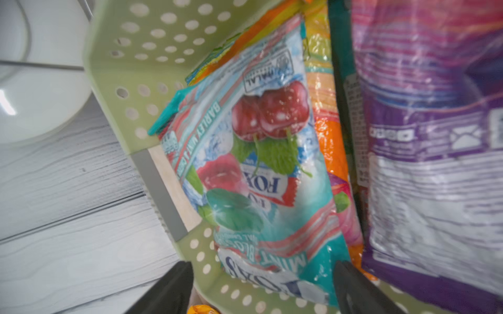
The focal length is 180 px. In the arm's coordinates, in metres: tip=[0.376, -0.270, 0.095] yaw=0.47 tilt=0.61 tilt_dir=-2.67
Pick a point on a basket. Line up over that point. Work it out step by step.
Basket: at (151, 39)
Where the gripper would land: (269, 249)
Gap right in the picture ~ -0.092 m
Gap up in the picture ~ 0.104 m
Picture right, in the arm's axes = (cos(yaw), sin(yaw)) = (cos(0.47), sin(0.47)) = (0.892, 0.453)
Picture up, in the arm's axes = (-sin(yaw), cos(yaw)) = (-0.453, 0.892)
Move = gap right * picture right + gap up * picture up = -0.092 * (0.892, 0.453) + 0.104 * (-0.453, 0.892) = (-0.129, 0.051) m
Target = tip + move = (0.376, -0.270) + (-0.129, 0.051) = (0.247, -0.219) m
Distance to move = sqrt((-0.129)**2 + 0.051**2) = 0.139 m
Already lined up (within 0.02 m)? 0.139 >= 0.02, so no
